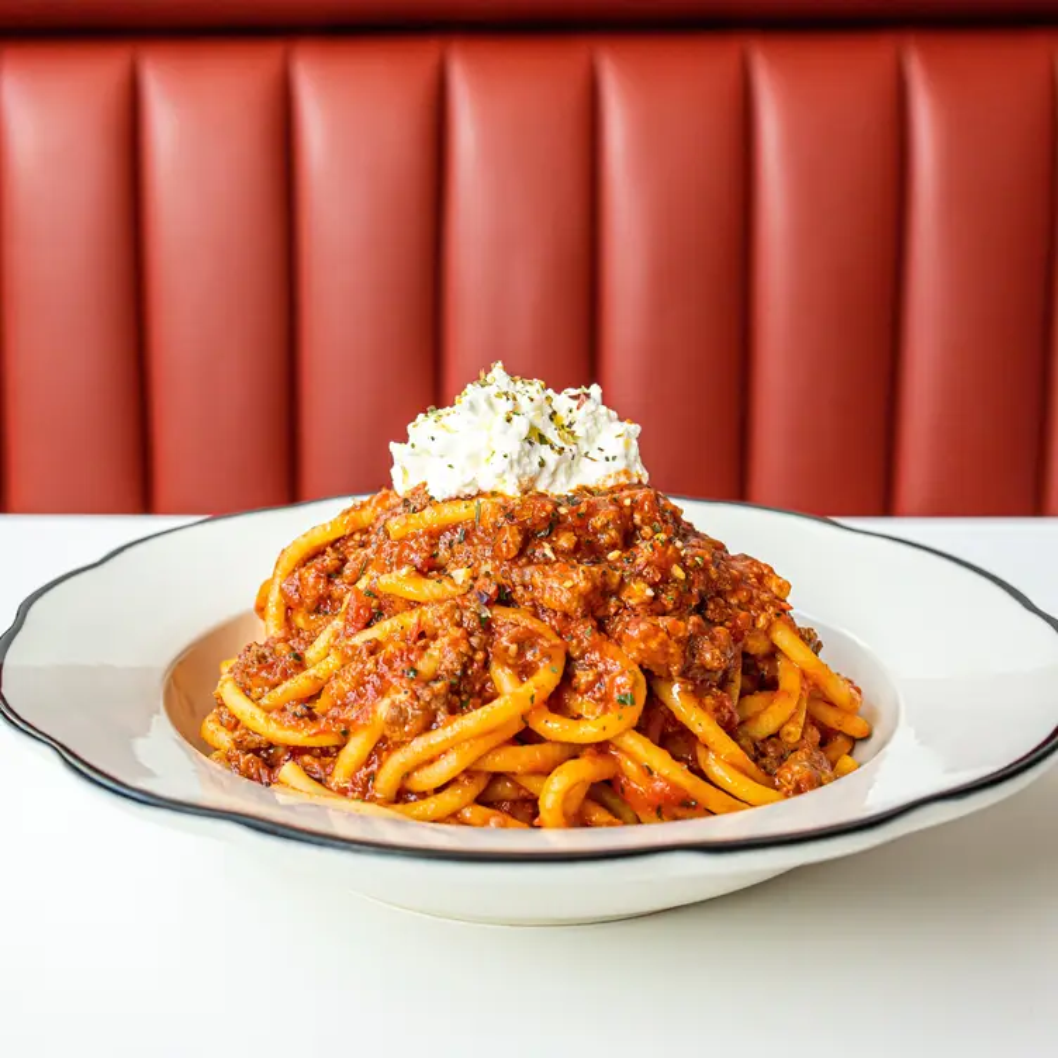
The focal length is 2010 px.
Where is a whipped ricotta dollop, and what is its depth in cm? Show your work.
Position in the image: (517, 442)
Endpoints: (390, 448), (638, 436)
Size in the image = √((638 − 390)² + (448 − 436)²) = 248 px
Physical size ≈ 6.0 cm
Depth = focal length × physical size ÷ size in the image = 2010 × 6.0 ÷ 248 = 48.6 cm
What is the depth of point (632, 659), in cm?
45.0
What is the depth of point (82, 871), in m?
0.424
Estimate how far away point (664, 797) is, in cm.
44.7
